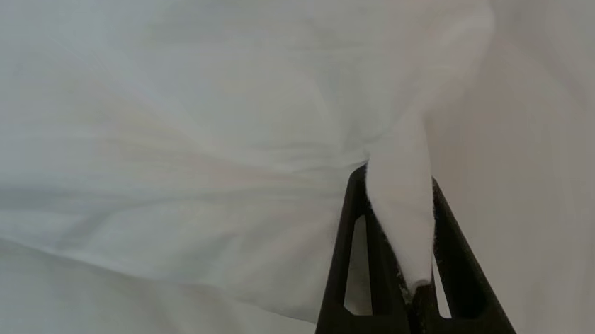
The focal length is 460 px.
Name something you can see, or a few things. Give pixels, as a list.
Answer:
- duvet [402,226]

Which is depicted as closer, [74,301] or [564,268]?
[564,268]

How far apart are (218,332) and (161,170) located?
3.01 inches

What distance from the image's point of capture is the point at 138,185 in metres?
0.202

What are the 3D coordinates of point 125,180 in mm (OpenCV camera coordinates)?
(-71, 6, 203)

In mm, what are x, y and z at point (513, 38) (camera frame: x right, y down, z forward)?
(109, -65, 225)

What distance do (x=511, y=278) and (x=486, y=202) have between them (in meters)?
0.036

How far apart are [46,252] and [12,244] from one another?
0.019 meters

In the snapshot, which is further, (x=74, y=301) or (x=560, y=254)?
(x=74, y=301)

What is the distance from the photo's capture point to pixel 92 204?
0.207 m

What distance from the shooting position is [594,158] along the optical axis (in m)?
0.199

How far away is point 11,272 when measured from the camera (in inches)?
9.40

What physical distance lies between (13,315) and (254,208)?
13.4 centimetres

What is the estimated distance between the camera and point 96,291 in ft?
0.746

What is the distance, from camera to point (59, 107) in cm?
21.5

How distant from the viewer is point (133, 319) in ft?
0.722

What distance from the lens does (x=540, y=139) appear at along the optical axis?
0.680 feet
